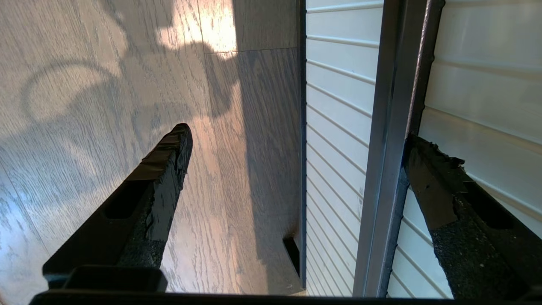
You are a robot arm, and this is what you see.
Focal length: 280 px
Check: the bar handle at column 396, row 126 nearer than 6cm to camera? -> No.
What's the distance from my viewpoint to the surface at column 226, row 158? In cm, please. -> 40.4cm.
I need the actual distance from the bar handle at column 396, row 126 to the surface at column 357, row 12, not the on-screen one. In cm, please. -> 8.3cm.
